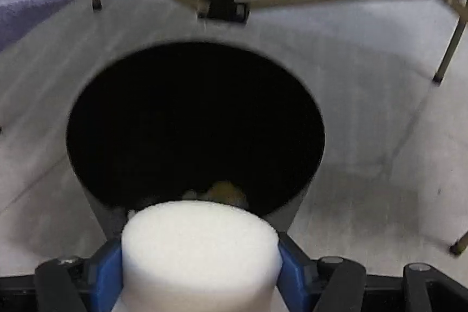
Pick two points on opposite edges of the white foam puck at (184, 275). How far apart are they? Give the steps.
True size ≈ 4.6 cm
Endpoints: (123, 275), (277, 275)
Size in the image = 277 - 123 = 154 px
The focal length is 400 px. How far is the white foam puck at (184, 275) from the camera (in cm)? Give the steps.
Distance from the camera = focal length · true size / size in the image = 400 · 4.6 / 154 = 11.9 cm
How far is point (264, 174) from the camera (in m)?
0.48
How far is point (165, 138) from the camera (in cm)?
49.1
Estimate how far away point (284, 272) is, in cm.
11.6
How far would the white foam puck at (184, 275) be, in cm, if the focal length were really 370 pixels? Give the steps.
Distance from the camera = focal length · true size / size in the image = 370 · 4.6 / 154 = 11.1 cm
